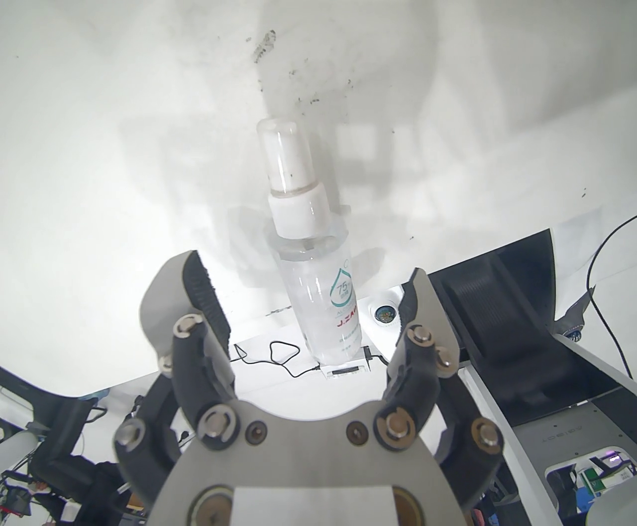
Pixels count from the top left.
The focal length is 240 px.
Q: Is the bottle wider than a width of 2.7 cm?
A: yes
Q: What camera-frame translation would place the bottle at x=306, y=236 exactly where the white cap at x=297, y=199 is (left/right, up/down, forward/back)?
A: left by 0.4 cm, up by 1.4 cm and back by 0.8 cm
